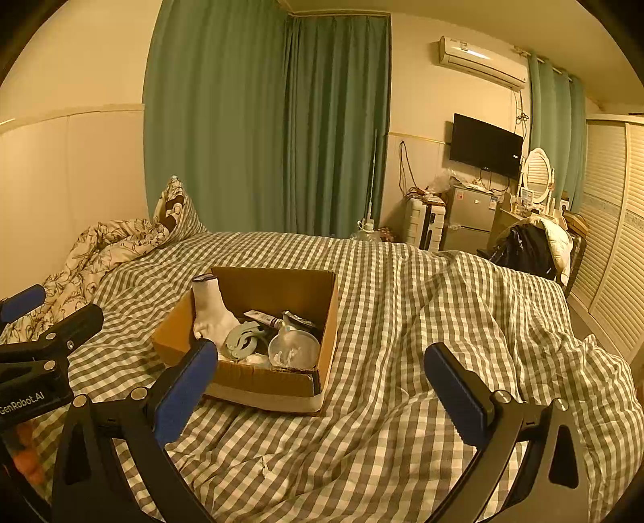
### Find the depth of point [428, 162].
190.8 centimetres

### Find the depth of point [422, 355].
31.0 centimetres

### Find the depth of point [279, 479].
19.8 centimetres

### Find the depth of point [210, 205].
123.1 centimetres

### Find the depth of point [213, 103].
100.1 centimetres

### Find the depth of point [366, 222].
228.4 centimetres

